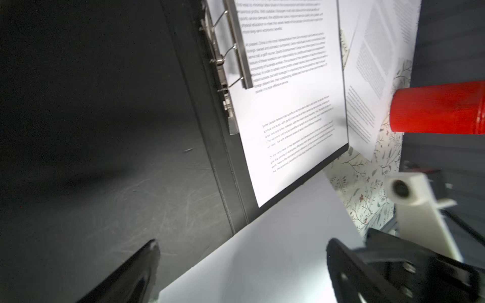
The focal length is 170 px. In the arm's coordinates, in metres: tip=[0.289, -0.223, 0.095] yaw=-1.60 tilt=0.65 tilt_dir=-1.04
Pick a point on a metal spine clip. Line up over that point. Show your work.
Metal spine clip: pixel (218, 59)
Where the gripper would land: (192, 196)
Offset right in the picture ≈ 0.028 m
Offset up in the picture ≈ 0.122 m
Picture right, in the arm's axes = (cos(yaw), sin(yaw)) = (cos(-1.60), sin(-1.60)) = (-0.029, -1.000)
Picture up, in the arm's axes = (-sin(yaw), cos(yaw)) = (1.000, -0.029)
Move = offset right × picture right + offset up × picture up = 0.028 × (-0.029, -1.000) + 0.122 × (1.000, -0.029) = (0.121, -0.032) m
Goal = tip + move = (0.289, -0.223) + (0.121, -0.032) = (0.410, -0.255) m
Length of the move = √(0.121² + (-0.032)²) = 0.125 m
Lined up to begin with (within 0.02 m)? 0.125 ≥ 0.02, so no
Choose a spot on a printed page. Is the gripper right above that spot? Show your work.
Printed page: pixel (290, 112)
Where the gripper would land: (192, 196)
Offset right in the picture ≈ 0.135 m
Offset up in the picture ≈ 0.079 m
Picture right, in the arm's axes = (cos(yaw), sin(yaw)) = (cos(-1.60), sin(-1.60)) = (-0.029, -1.000)
Picture up, in the arm's axes = (-sin(yaw), cos(yaw)) = (1.000, -0.029)
Move = offset right × picture right + offset up × picture up = 0.135 × (-0.029, -1.000) + 0.079 × (1.000, -0.029) = (0.075, -0.137) m
Goal = tip + move = (0.289, -0.223) + (0.075, -0.137) = (0.364, -0.360) m
Length of the move = √(0.075² + (-0.137)²) = 0.156 m
Lined up (within 0.02 m)? 0.156 ≥ 0.02, so no
